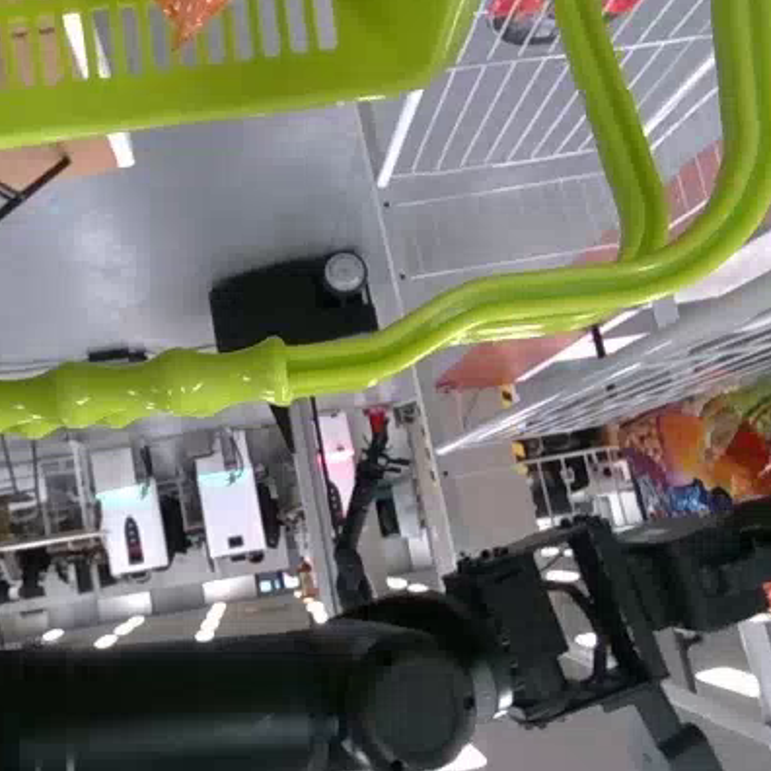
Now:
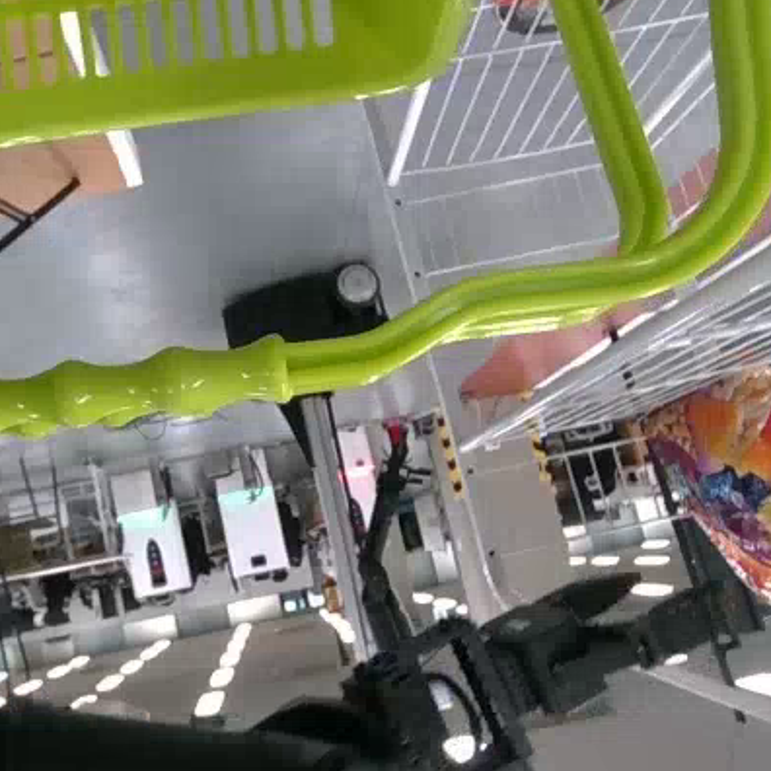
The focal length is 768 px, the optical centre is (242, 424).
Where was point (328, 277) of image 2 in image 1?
[315, 265]
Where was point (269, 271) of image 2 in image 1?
[257, 256]
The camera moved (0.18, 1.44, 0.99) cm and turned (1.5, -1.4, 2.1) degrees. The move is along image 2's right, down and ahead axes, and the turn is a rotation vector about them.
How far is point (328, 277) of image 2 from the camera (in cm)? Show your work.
Match in image 1: (315, 265)
Lens distortion: small
Corrected for the turn = (315, 265) rotated by (-1.5, 1.4, -2.1) degrees = (328, 283)
Shift in y = 283 − 277 = 6 px, too small to triangulate
Estimated depth ≈ 267.4 cm
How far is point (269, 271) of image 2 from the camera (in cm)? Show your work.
Match in image 1: (257, 256)
Lens distortion: small
Corrected for the turn = (257, 256) rotated by (-1.5, 1.4, -2.1) degrees = (270, 276)
Shift in y = 276 − 271 = 5 px, too small to triangulate
Estimated depth ≈ 257.2 cm
